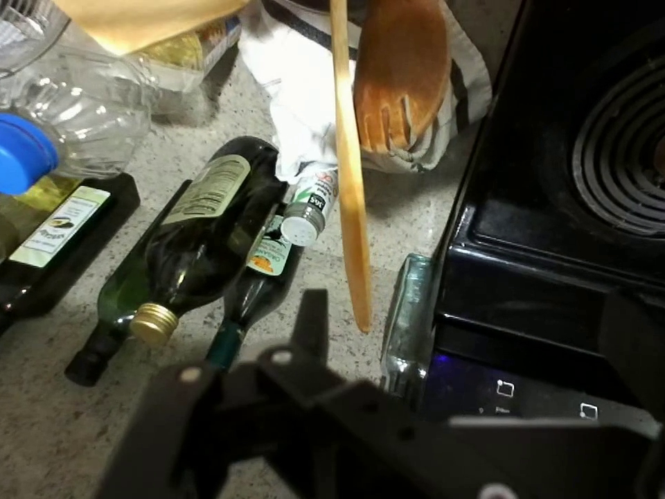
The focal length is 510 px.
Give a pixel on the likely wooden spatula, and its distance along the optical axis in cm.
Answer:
[352, 201], 21.5 cm

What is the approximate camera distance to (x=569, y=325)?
50.4 centimetres

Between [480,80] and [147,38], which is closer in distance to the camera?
[147,38]

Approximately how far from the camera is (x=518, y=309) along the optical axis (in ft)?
1.68

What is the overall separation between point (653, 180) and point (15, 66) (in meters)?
0.47

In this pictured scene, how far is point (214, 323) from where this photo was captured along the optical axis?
2.002 feet

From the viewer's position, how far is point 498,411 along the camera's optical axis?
1.372ft

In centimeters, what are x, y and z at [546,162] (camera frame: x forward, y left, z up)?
(45.6, -19.7, 8.0)

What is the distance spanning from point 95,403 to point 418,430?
1.754ft

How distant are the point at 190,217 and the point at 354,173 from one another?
0.31 metres

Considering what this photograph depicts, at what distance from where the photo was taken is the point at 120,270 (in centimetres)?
55.0

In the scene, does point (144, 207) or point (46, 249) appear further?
point (144, 207)

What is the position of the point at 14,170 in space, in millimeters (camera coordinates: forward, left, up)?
(299, 177, 44)

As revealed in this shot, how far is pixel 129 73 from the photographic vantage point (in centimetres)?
34.5

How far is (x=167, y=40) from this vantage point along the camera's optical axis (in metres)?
0.21

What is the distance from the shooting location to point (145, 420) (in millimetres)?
97

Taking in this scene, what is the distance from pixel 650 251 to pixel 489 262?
15.7 cm

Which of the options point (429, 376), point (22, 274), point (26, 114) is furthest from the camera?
point (22, 274)
